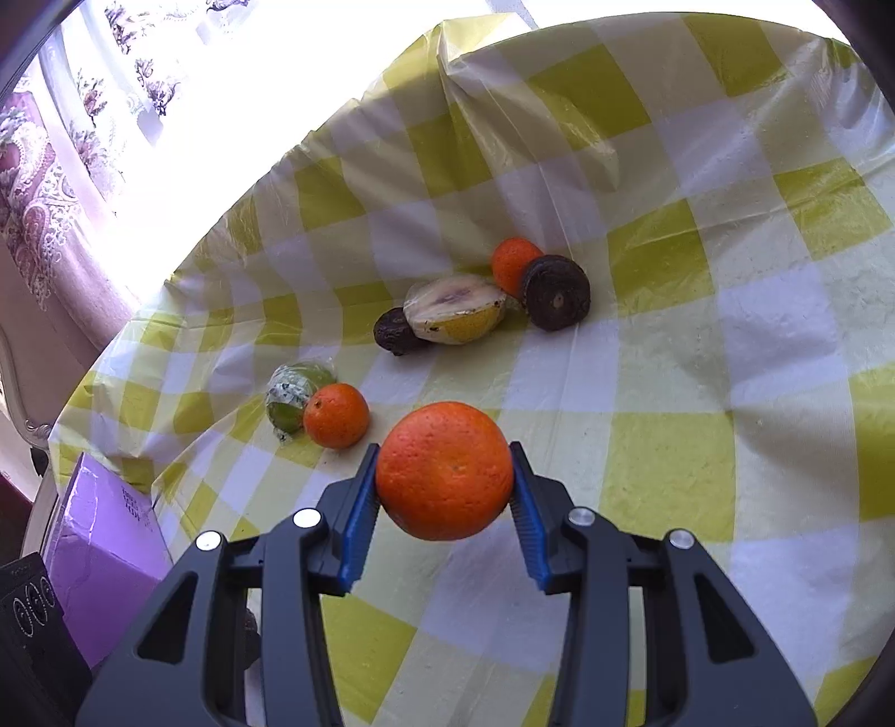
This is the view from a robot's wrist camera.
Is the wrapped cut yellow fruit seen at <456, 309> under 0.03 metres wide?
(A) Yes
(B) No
B
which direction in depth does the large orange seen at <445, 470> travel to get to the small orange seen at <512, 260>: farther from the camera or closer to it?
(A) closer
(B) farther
B
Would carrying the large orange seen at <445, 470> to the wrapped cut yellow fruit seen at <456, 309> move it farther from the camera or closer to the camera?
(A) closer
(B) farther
B
